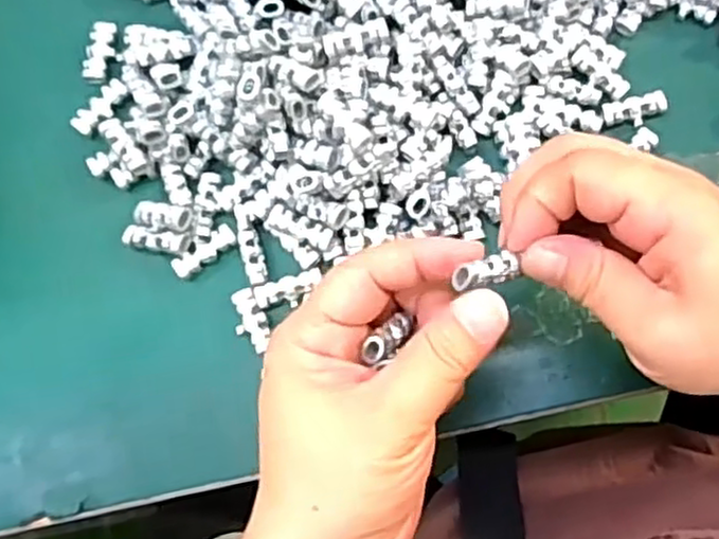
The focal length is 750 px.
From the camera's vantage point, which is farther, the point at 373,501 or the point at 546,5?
the point at 546,5

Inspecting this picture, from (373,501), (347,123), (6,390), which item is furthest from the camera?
(6,390)

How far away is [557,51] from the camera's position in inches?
13.24

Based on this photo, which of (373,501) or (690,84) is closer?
(373,501)

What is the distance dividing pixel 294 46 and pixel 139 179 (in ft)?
0.311

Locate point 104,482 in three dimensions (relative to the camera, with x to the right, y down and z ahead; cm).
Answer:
(-10.4, 9.0, 34.1)

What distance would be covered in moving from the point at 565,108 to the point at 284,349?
17.6 cm

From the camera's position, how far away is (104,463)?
1.124ft

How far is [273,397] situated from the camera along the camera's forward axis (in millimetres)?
255

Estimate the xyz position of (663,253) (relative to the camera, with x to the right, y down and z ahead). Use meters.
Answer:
(0.098, -0.005, 0.230)

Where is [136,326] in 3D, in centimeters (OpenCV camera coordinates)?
(-9.5, 2.5, 35.6)

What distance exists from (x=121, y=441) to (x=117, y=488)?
0.020m

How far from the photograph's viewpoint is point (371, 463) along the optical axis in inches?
9.09

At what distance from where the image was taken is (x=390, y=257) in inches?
9.88

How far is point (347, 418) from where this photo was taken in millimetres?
238

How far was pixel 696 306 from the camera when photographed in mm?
226

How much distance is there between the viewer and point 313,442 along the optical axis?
0.794 feet

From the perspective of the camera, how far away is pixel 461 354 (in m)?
0.237

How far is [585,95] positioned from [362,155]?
0.354 ft

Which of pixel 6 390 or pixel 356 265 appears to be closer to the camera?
pixel 356 265

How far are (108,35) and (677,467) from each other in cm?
35.3

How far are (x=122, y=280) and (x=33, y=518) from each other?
0.105 metres

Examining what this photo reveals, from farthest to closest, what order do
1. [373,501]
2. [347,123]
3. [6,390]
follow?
[6,390]
[347,123]
[373,501]
